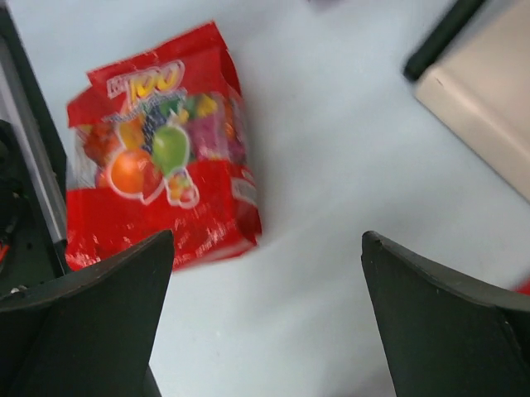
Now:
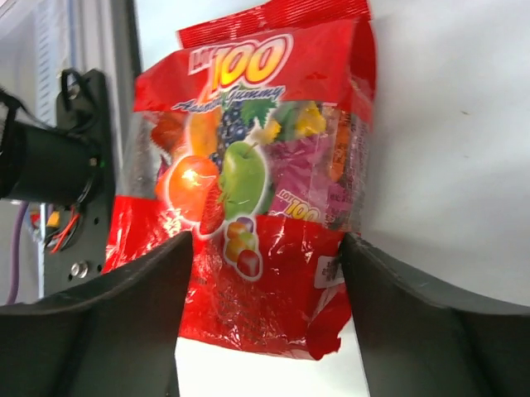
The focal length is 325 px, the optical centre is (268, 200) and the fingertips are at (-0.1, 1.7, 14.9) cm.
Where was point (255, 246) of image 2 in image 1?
[191, 183]
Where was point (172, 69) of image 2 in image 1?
[94, 94]
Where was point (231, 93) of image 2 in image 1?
[149, 100]
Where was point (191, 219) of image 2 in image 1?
[137, 190]
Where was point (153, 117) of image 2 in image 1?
[86, 131]
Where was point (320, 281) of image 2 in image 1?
[236, 192]
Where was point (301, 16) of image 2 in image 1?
[183, 50]
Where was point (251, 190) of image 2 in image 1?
[179, 152]
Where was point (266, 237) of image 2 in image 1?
[196, 174]
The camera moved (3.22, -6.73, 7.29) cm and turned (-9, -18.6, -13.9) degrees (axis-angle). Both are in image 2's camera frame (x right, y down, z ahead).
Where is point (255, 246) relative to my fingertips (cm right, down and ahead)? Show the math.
Match in image 1: (191, 183)
Lens distortion: small
Without the rotation = (191, 183) rotated by (9, 18.6, 13.9) degrees = (309, 127)
Parallax in y = 127 - 246 = -119 px
Pixels from centre = 127 - 200 = -73 px
Depth = (focal length · move down - pixels from centre · move ahead) / parallax = (325 · (-6.73) - (-73) · 7.29) / (-119) = (-2187.25 - (-532.17)) / (-119) = -1655.08 / (-119) = 13.9 cm
Right of the camera = (x - centre x) · depth / focal length = (255 - 268) · 13.9 / 325 = -0.6 cm
Down from the camera = (y - centre y) · depth / focal length = (246 - 200) · 13.9 / 325 = 2.0 cm
From the fingertips = (right, down, depth) - fingertips = (-0.6, 2.0, 13.9) - (-0.1, 1.7, 14.9) = (-0.5, 0.3, -1.0) cm
Between the fingers? yes
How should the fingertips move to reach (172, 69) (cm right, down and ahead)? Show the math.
Match in image 1: (94, 94)
Lens distortion: small
Without the rotation = (94, 94) rotated by (9, 18.6, 13.9) degrees = (240, 22)
Parallax in x = 240 - 172 = 68 px
Pixels from centre = 240 - 268 = -28 px
Depth = (focal length · move right - pixels from centre · move ahead) / parallax = (325 · 3.22 - (-28) · 7.29) / 68 = (1046.5 - (-204.12)) / 68 = 1250.62 / 68 = 18.4 cm
Right of the camera = (x - centre x) · depth / focal length = (172 - 268) · 18.4 / 325 = -5.4 cm
Down from the camera = (y - centre y) · depth / focal length = (69 - 200) · 18.4 / 325 = -7.4 cm
From the fingertips = (right, down, depth) - fingertips = (-5.4, -7.4, 18.4) - (-0.1, 1.7, 14.9) = (-5.3, -9.1, 3.5) cm
Between the fingers? no
